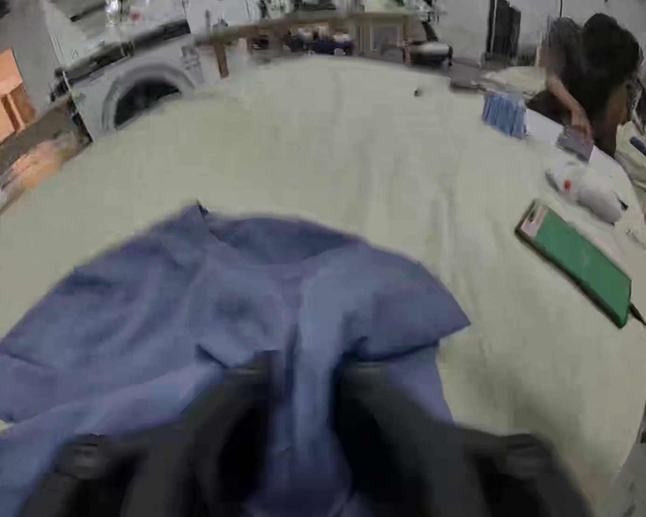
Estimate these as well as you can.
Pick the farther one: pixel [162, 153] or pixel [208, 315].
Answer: pixel [162, 153]
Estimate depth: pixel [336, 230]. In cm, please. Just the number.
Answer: 20.4
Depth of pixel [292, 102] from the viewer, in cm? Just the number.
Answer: 39.2
